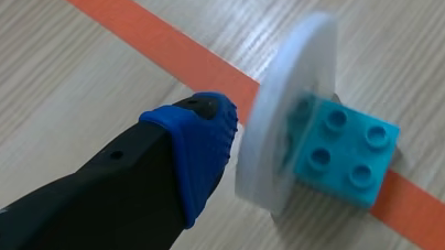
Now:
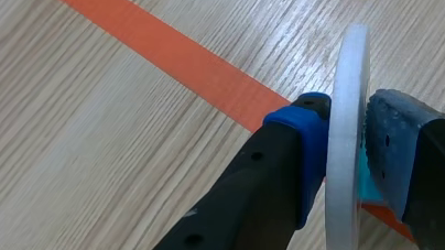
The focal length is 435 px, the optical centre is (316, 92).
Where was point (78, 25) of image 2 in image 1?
[60, 9]
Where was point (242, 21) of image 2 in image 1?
[225, 14]
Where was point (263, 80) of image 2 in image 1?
[244, 70]
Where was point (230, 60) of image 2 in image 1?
[212, 49]
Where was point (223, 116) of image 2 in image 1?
hidden
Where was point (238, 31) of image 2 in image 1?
[221, 23]
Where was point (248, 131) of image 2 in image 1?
hidden
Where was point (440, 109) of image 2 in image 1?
[405, 102]
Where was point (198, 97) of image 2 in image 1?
[179, 82]
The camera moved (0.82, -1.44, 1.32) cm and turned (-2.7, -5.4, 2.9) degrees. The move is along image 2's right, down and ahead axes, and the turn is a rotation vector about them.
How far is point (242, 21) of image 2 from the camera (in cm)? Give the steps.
In image 1: (225, 14)
Lens distortion: small
Without the rotation = (225, 14) rotated by (2.7, 5.4, -2.9) degrees = (262, -2)
Disparity in y = -2 − 21 = -23 px
Pixels from centre = -2 − 92 = -94 px
Depth = (focal length × move down − pixels from centre × move ahead) ÷ disparity = (435 × (-1.44) − (-94) × 1.32) ÷ (-23) = (-626.4 − (-124.08)) ÷ (-23) = -502.32 ÷ (-23) = 21.8 cm
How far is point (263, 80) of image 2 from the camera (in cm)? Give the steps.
In image 1: (244, 70)
Lens distortion: small
Without the rotation = (244, 70) rotated by (2.7, 5.4, -2.9) degrees = (284, 52)
Disparity in y = 52 − 80 = -28 px
Pixels from centre = 52 − 92 = -40 px
Depth = (focal length × move down − pixels from centre × move ahead) ÷ disparity = (435 × (-1.44) − (-40) × 1.32) ÷ (-28) = (-626.4 − (-52.8)) ÷ (-28) = -573.6 ÷ (-28) = 20.5 cm
